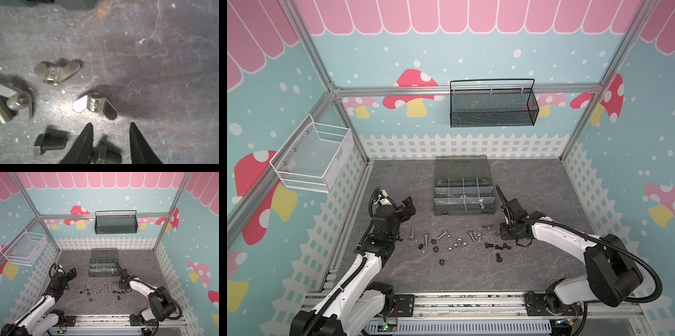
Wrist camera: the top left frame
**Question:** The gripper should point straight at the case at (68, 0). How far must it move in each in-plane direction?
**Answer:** 3.7 centimeters left and 10.3 centimeters up should do it.

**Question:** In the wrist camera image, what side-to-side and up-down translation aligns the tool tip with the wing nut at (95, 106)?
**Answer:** Shift it 1.7 centimeters left and 0.9 centimeters up.

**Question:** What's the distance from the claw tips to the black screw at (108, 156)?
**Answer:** That's about 4.9 centimeters.

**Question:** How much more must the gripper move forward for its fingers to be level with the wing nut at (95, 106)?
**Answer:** I'd say 2.1 centimeters.

